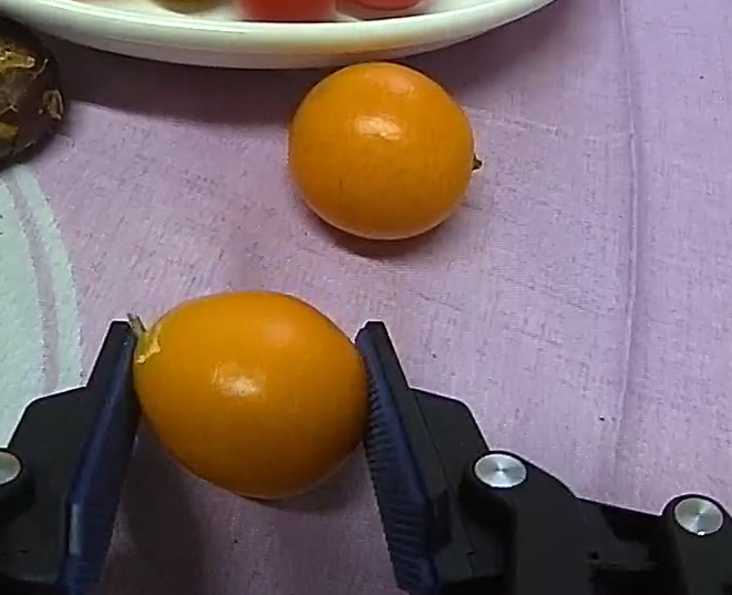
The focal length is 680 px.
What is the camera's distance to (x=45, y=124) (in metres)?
0.14

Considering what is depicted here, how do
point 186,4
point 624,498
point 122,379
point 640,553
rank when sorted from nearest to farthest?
1. point 640,553
2. point 122,379
3. point 624,498
4. point 186,4

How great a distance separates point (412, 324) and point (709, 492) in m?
0.08

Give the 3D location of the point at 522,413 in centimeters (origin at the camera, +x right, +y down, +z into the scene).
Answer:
(3.3, 2.5, 14.0)

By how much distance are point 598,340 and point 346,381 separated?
2.76 inches

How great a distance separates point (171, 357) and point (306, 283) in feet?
0.15

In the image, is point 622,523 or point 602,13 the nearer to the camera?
point 622,523

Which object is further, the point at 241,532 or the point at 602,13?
the point at 602,13

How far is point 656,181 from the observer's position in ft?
0.56

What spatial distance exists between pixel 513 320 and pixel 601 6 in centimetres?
11.9

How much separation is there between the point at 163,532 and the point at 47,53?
0.11 meters

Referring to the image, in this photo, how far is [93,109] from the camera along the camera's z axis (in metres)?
0.15

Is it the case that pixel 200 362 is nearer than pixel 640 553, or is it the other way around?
pixel 640 553

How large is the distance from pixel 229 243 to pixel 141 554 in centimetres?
6.9

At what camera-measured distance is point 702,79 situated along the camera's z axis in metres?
0.19

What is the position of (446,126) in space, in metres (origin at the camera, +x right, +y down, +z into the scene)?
(0.017, -0.033, 0.132)

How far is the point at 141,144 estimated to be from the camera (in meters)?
0.15

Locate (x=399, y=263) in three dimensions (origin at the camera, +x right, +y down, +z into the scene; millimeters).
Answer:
(7, -7, 151)

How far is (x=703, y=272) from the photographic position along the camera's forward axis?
0.16 metres

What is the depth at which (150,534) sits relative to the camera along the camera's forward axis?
11.7cm

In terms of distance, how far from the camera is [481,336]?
0.15m

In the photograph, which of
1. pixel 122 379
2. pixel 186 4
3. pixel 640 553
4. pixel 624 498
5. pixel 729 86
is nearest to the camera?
pixel 640 553

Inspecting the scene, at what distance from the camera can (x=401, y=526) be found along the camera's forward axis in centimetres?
8.9
